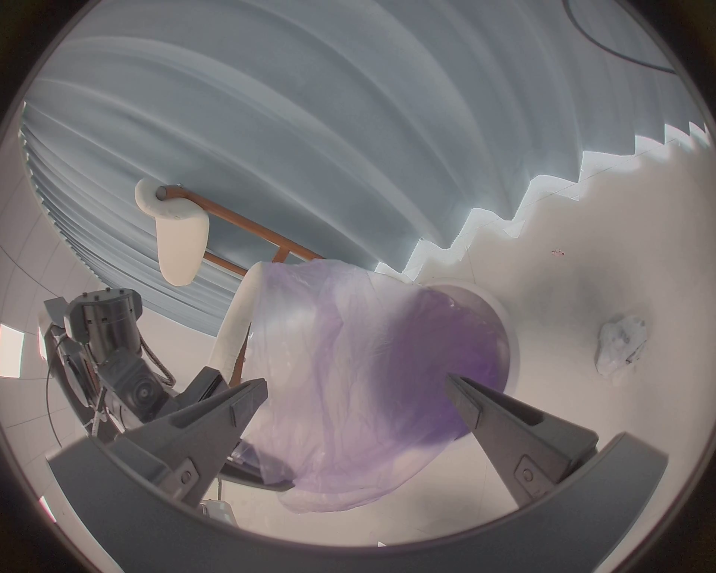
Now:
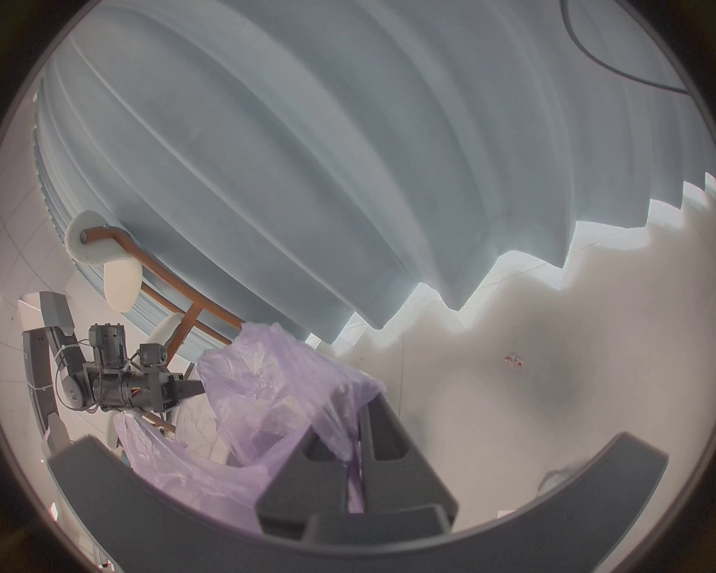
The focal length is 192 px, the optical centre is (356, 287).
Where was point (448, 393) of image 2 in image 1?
[516, 280]
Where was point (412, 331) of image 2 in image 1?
[476, 245]
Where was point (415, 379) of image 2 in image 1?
[488, 276]
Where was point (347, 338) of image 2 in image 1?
[414, 264]
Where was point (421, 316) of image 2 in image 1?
[480, 232]
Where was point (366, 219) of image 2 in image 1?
[437, 155]
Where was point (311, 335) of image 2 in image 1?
[381, 267]
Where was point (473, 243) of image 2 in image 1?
[516, 171]
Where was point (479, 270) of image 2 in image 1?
[520, 192]
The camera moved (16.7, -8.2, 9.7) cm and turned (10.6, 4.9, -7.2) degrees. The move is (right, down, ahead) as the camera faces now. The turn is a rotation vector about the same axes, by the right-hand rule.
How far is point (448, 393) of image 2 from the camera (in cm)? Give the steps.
In image 1: (516, 280)
Lens distortion: too large to triangulate
Depth by eye ≈ 27.9 cm
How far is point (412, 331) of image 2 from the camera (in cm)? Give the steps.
In image 1: (476, 245)
Lens distortion: too large to triangulate
Depth by eye ≈ 40.2 cm
